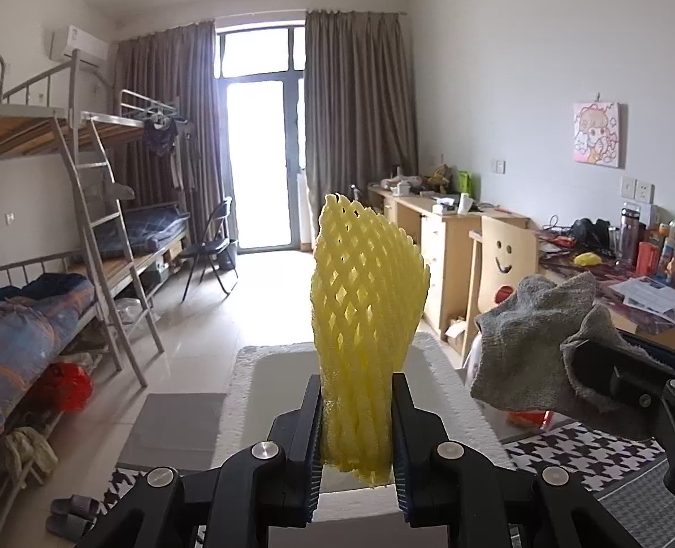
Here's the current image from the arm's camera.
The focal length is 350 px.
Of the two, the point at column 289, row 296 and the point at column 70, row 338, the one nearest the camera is the point at column 70, row 338.
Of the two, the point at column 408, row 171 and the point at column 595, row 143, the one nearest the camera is the point at column 595, row 143.
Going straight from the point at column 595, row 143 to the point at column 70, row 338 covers 8.3ft.
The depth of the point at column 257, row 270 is 10.9ft.
